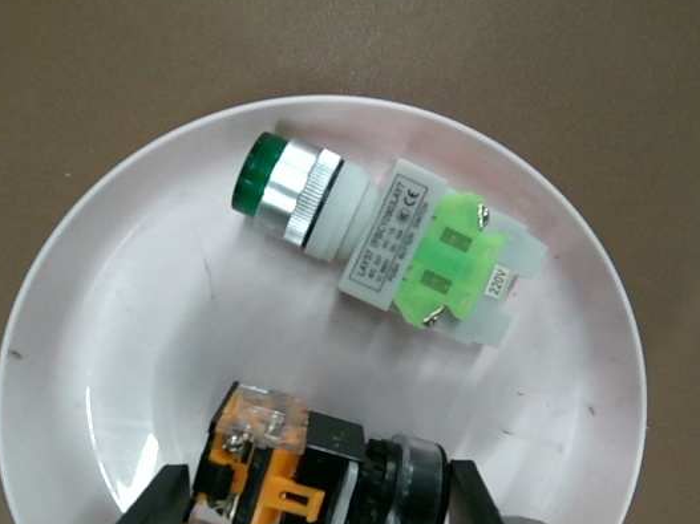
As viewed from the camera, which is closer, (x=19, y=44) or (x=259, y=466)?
(x=259, y=466)

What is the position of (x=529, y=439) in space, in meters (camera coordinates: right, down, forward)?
(0.058, 0.058, 0.164)

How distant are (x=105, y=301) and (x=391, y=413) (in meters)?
0.09

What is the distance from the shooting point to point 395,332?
0.16 metres

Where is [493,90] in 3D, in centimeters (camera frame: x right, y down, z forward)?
(4.4, -5.2, 15.8)

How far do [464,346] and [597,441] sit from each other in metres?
0.05

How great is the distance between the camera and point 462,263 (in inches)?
5.22

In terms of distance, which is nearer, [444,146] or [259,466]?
[259,466]

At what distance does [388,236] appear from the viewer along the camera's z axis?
0.13 m

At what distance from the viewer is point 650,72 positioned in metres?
0.16

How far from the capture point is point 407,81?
15.7 cm

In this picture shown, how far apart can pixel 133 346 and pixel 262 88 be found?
0.287ft

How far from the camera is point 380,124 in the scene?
5.60 inches

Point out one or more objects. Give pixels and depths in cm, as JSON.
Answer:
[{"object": "green switch", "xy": [383, 236], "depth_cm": 13.0}, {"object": "orange switch", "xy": [310, 478], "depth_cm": 12.5}]

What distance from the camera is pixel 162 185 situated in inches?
5.84

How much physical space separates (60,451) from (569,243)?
164 mm

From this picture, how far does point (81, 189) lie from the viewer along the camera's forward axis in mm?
155

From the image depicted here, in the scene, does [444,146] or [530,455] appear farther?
[530,455]
